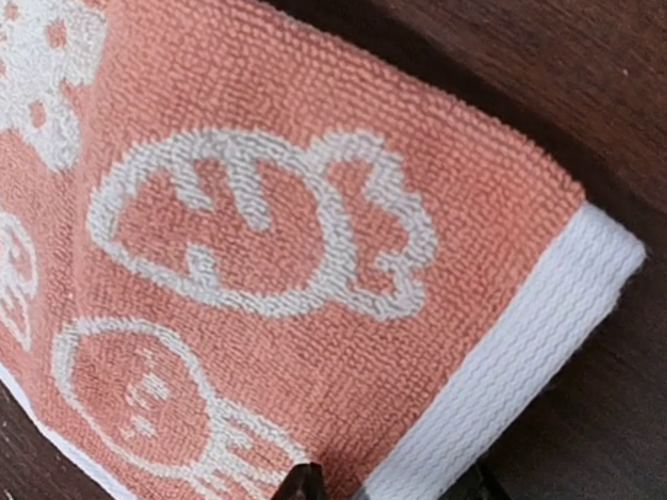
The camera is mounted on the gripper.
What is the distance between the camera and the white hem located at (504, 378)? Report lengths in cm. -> roughly 7.6 cm
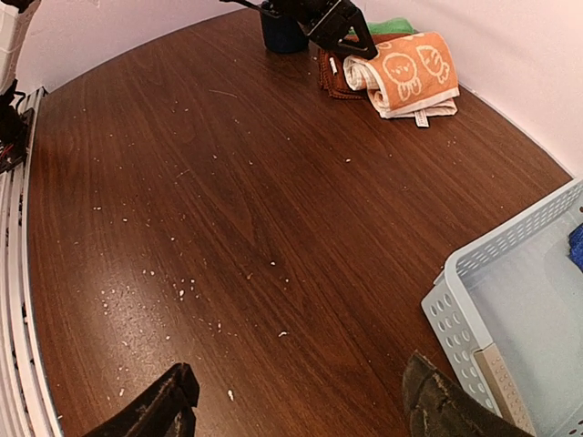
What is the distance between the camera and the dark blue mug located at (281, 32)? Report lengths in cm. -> roughly 46.3 cm
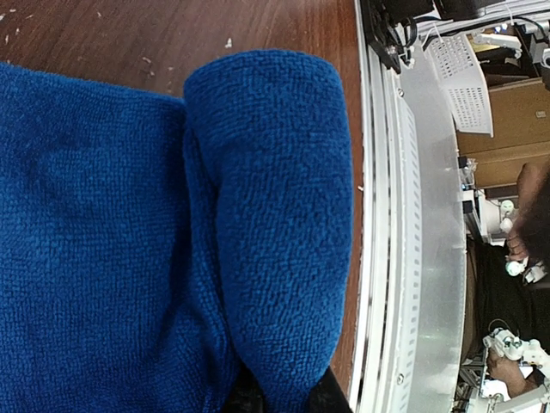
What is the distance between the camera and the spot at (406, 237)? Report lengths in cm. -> roughly 23.5 cm
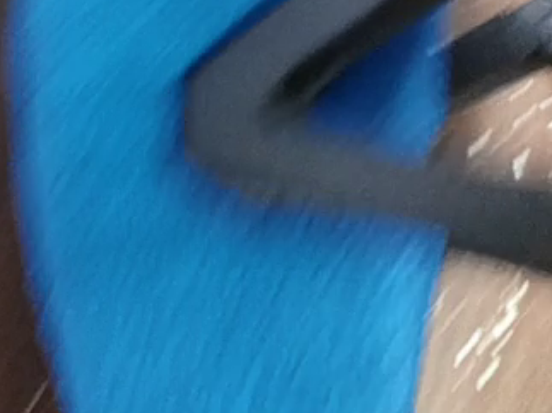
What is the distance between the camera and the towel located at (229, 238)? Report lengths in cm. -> roughly 7.2 cm
